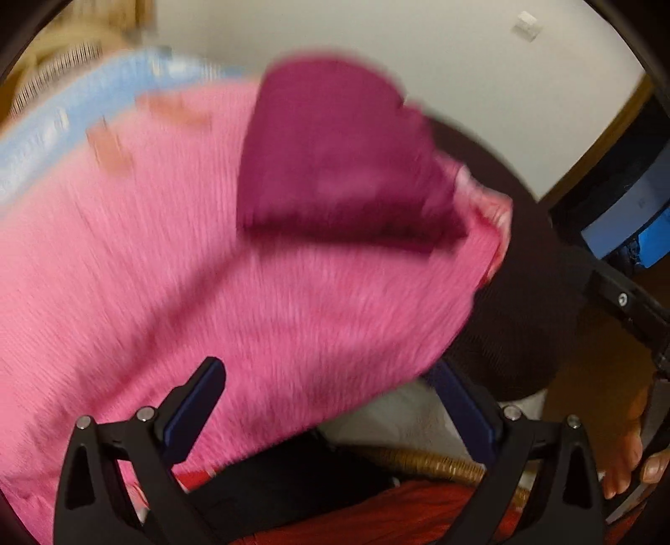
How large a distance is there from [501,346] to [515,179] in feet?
1.42

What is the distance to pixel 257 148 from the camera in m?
0.22

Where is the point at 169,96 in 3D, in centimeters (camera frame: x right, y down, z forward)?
(-30.7, -36.8, 32.5)

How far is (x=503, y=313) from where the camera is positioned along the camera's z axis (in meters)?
0.32

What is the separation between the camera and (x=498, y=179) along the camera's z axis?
0.45 m

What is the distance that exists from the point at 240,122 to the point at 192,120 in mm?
76

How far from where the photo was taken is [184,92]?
13.33 inches

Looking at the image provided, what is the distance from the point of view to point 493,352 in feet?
0.94

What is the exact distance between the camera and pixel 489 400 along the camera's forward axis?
72 millimetres

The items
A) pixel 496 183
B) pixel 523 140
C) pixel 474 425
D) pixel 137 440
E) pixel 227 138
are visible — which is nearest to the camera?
pixel 137 440

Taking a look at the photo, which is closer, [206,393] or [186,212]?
[206,393]

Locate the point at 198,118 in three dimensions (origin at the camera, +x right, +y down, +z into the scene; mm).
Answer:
(-191, -248, 287)

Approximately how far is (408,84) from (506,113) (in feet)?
1.31

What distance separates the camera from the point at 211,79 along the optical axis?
16.19 inches

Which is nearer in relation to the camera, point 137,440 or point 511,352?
point 137,440

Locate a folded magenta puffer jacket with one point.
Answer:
[335, 155]

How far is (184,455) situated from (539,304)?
51.1cm

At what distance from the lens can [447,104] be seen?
69.8cm
